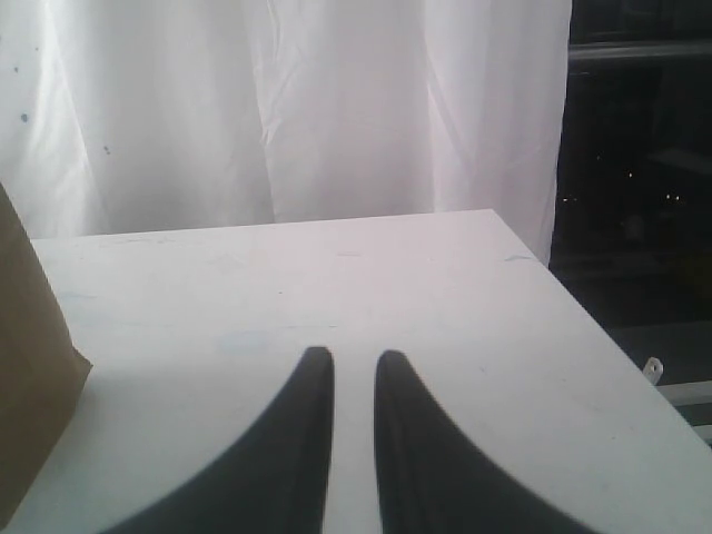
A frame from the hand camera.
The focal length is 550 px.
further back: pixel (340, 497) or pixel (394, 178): pixel (394, 178)
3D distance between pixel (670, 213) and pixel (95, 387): 1.75 m
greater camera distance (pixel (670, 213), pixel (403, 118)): pixel (670, 213)
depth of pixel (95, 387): 0.45 m
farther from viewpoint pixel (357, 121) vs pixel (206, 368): pixel (357, 121)
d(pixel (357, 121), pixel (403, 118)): 0.07 m
